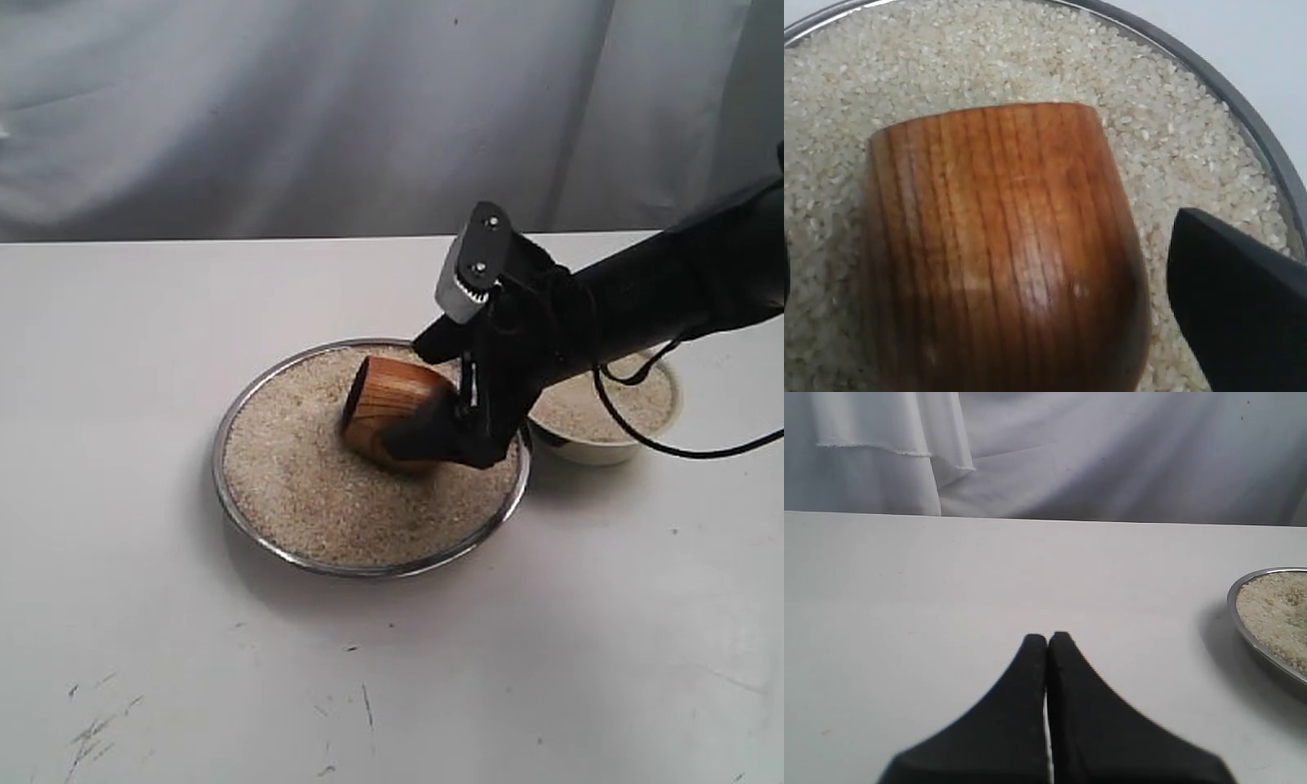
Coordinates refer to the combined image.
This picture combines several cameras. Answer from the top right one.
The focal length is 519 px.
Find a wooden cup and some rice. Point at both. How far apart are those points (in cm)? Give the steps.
Wooden cup: at (1003, 241), depth ~ 10.8 cm
Rice: at (951, 61), depth ~ 20.8 cm
Offset across the image ~ 5.3 cm
Depth offset = 20.8 - 10.8 = 10.0 cm
Total distance = sqrt(offset across the image**2 + depth offset**2) = sqrt(5.3**2 + 10.0**2) = 11.3 cm
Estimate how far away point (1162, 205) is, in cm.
18.2
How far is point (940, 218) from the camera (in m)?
0.111
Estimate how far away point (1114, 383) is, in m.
0.110
